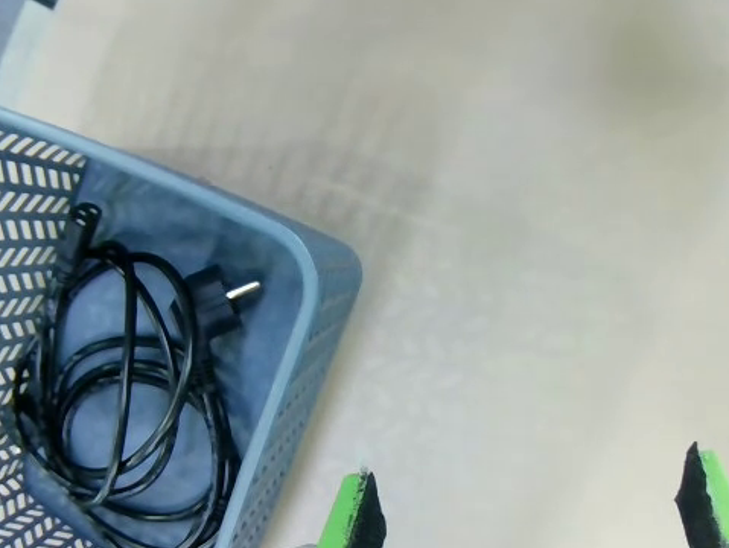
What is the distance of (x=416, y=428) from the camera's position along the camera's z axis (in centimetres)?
30.2

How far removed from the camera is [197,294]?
28.7cm

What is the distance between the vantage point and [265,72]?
0.311 m

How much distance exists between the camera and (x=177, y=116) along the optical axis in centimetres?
32.3

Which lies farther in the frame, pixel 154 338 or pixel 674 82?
pixel 154 338

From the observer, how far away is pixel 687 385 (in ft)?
0.889

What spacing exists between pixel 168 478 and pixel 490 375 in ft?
0.724

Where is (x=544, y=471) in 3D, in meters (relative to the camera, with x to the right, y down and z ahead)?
(0.102, 0.112, 0.289)

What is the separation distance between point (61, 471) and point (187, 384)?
0.155 metres

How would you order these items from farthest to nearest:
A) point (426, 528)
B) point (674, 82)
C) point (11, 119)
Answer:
point (426, 528) → point (674, 82) → point (11, 119)

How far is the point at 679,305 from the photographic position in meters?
0.271

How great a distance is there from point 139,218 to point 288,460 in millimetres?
173

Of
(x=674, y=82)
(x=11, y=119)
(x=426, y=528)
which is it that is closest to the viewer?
(x=11, y=119)

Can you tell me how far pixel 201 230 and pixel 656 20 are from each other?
29.5 cm

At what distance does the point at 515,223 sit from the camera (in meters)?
0.287

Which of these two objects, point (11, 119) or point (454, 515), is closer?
point (11, 119)

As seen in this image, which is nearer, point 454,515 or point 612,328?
point 612,328

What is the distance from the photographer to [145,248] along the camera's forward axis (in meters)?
0.325

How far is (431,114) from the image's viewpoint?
29.3 centimetres

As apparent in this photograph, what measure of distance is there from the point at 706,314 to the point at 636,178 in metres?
0.086

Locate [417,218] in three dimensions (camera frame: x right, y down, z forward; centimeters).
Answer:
(2.9, -3.0, 29.7)

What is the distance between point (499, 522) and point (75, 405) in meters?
0.291

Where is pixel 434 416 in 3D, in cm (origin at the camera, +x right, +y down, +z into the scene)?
(3.9, 8.0, 30.0)
